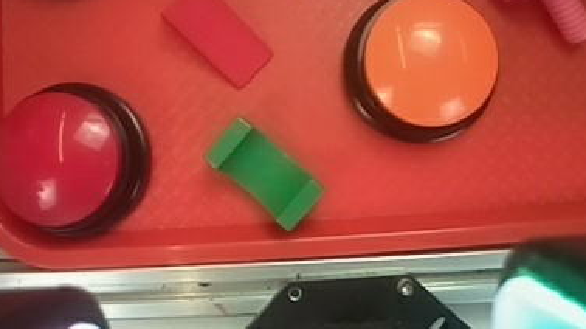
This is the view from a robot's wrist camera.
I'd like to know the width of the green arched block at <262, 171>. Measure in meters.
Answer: 0.030m
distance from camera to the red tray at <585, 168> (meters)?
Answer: 0.301m
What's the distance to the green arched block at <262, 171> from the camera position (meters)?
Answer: 0.289m
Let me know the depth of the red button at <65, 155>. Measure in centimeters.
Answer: 25.9cm
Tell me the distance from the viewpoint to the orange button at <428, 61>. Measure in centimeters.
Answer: 26.9cm
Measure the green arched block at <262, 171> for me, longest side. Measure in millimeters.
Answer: 63mm
